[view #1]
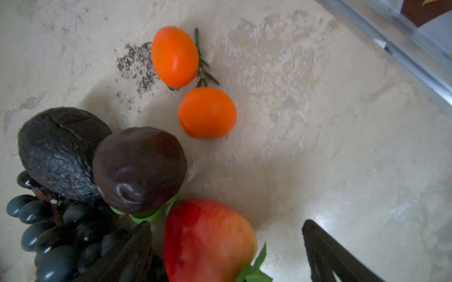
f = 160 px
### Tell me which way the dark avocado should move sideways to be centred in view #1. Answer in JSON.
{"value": "right"}

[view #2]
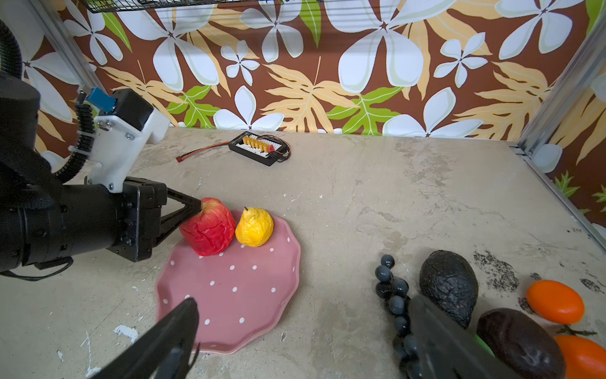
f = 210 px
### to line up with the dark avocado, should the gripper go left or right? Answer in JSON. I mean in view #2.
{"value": "right"}

